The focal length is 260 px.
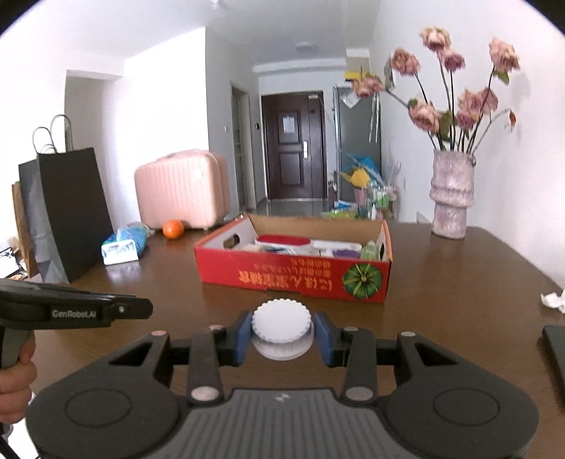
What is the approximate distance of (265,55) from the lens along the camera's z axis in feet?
11.046

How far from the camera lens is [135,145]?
285.0cm

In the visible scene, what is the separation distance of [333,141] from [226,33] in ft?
9.035

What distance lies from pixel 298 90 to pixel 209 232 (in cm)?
458.5

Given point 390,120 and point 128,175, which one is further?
point 128,175

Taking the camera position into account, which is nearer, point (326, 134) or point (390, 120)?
point (390, 120)

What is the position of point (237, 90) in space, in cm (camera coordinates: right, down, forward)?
(-73.0, -254.8, 346.2)

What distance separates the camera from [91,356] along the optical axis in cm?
27.1

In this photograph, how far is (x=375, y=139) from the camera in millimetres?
2828

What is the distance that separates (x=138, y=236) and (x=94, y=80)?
160.23 inches

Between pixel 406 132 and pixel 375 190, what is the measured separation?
0.563 m

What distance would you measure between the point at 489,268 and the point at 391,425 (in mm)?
577

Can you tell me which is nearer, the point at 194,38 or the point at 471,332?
the point at 471,332

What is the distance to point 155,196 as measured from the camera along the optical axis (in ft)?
2.474

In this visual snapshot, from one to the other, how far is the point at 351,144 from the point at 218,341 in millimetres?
3260

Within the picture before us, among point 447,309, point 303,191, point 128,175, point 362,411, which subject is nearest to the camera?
point 362,411

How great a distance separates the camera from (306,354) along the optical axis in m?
0.288

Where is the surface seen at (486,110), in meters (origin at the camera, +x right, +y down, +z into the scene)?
(0.481, -0.344, 0.413)

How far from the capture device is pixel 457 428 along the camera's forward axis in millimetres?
37

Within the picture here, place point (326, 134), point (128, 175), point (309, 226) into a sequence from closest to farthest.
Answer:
point (309, 226)
point (128, 175)
point (326, 134)

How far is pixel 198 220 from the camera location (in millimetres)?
769

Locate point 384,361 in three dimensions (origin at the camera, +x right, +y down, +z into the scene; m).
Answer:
(0.037, 0.040, 0.087)

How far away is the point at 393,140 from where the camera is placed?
7.142 ft
